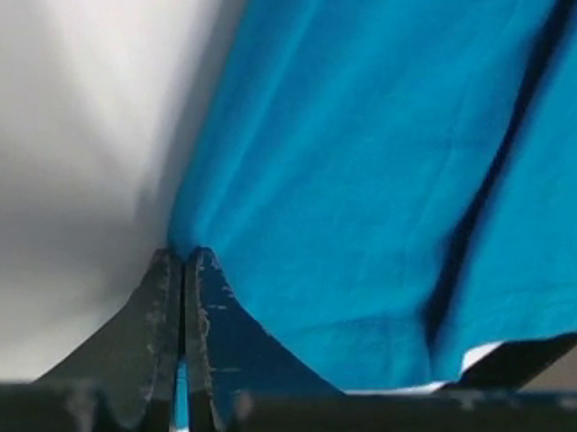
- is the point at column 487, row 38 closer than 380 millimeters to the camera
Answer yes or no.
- Yes.
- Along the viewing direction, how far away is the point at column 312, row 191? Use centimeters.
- Around 16.2 centimeters.
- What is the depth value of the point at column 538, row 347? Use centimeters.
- Around 30.6 centimeters.
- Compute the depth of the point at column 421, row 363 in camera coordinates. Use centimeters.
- Around 22.8 centimeters.
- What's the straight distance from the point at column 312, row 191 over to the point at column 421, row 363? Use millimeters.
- Around 91 millimeters.
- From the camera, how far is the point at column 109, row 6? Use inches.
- Around 4.6 inches.
